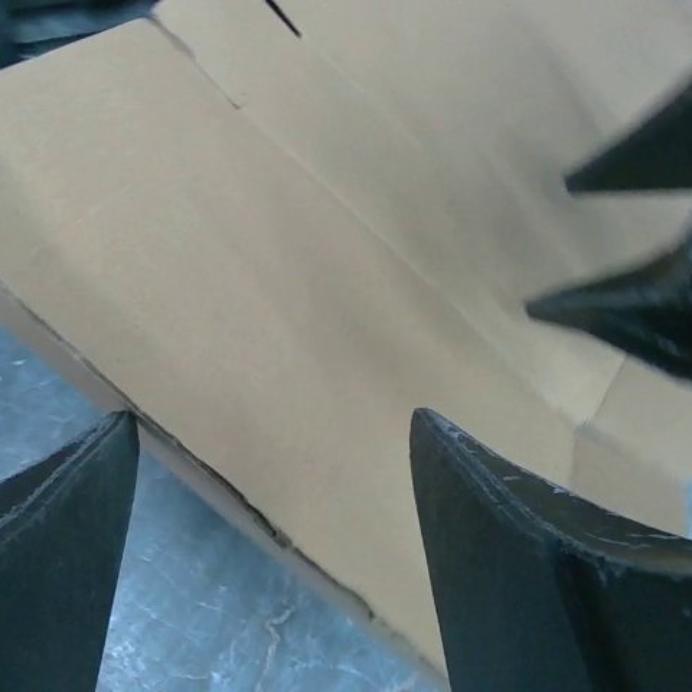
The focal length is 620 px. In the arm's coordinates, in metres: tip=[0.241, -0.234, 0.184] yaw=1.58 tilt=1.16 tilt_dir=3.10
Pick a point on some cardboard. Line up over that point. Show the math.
Cardboard: at (247, 209)
Going straight down, the gripper lands at: (243, 478)
Error right in the image ≈ -0.002 m
Error up in the image ≈ 0.117 m
Image right, in the arm's axes = (cos(yaw), sin(yaw)) = (cos(1.58), sin(1.58)) = (-0.009, 1.000)
Image up, in the arm's axes = (-sin(yaw), cos(yaw)) = (-1.000, -0.009)
Move = error right × image right + error up × image up = -0.002 × (-0.009, 1.000) + 0.117 × (-1.000, -0.009) = (-0.117, -0.003) m
Goal = tip + move = (0.241, -0.234) + (-0.117, -0.003) = (0.124, -0.237) m
Length of the move = √((-0.117)² + (-0.003)²) = 0.117 m
Already lined up (within 0.02 m)? 0.117 ≥ 0.02, so no
